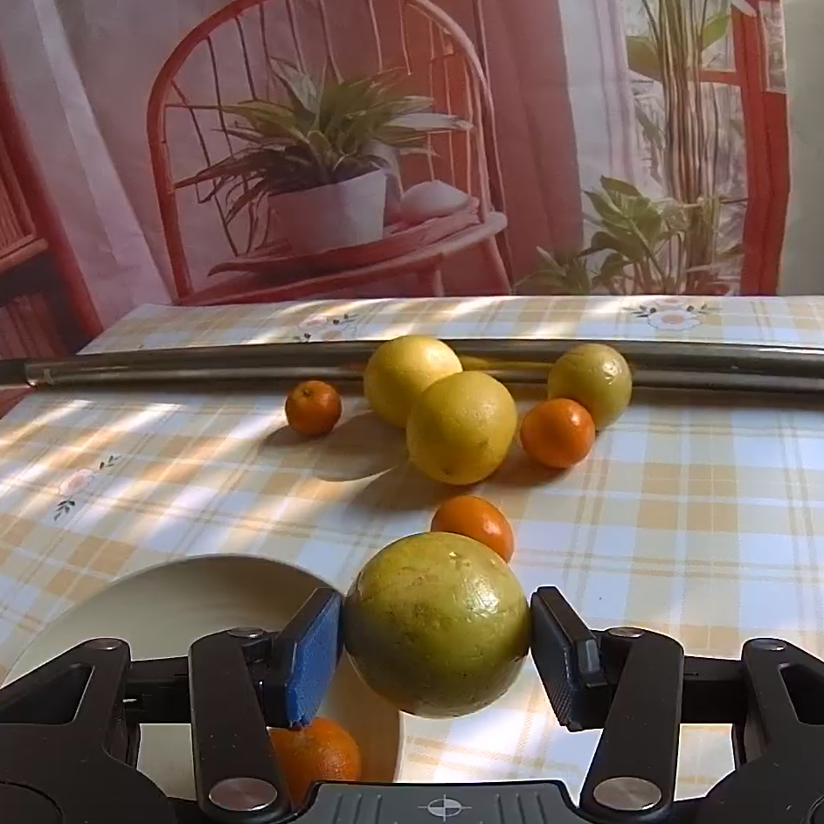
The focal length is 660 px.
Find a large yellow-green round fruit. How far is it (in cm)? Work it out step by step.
Pixel: (405, 365)
Endpoints: (370, 407), (438, 340)
Span in the image = sqrt((438 - 370)^2 + (407 - 340)^2) = 95 px
True span ≈ 5.4 cm
Depth = focal length * true span / span in the image = 660 * 5.4 / 95 = 37.5 cm
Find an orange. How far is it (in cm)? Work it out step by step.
Pixel: (468, 515)
Endpoints: (439, 507), (513, 538)
Span in the image = sqrt((513 - 439)^2 + (538 - 507)^2) = 80 px
True span ≈ 3.5 cm
Depth = focal length * true span / span in the image = 660 * 3.5 / 80 = 28.9 cm
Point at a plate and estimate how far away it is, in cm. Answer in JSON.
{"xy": [168, 605], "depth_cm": 28.7}
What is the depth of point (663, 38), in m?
0.700
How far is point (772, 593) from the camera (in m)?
0.245
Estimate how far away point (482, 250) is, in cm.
81.6
